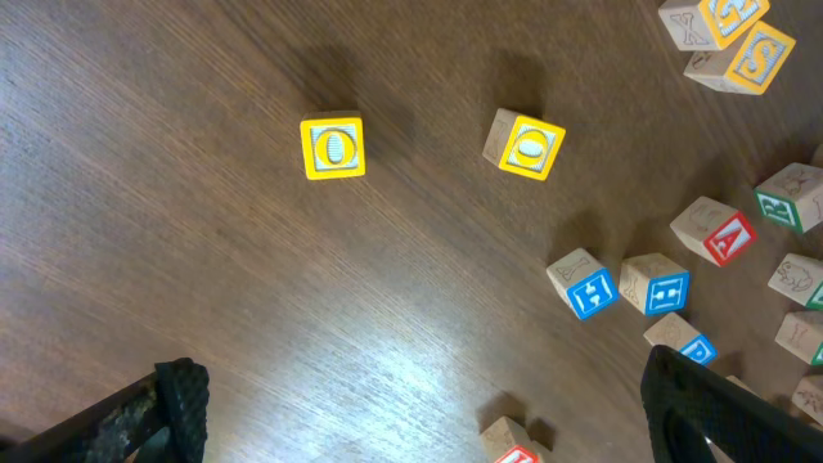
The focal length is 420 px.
- Is the yellow-faced wooden block at 329,129 at a distance of less than 8 cm from the tips of the gripper fingers? (yes/no)
= no
- Looking at the gripper, is the pale square-edged wooden cube at 652,277 off to its left or its right?
= right
- depth of the pale square-edged wooden cube at 652,277
(in cm) Leave out the unit.
= 27.8
